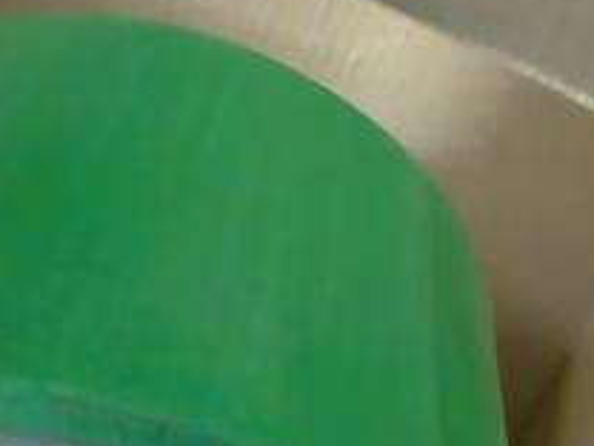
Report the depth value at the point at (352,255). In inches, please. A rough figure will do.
3 inches
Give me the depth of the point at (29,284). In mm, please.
68 millimeters
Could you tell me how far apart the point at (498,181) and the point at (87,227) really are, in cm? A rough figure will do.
17 centimeters
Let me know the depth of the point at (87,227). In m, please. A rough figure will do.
0.07 meters
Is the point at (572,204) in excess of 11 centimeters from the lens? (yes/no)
yes
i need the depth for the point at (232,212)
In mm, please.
79 millimeters
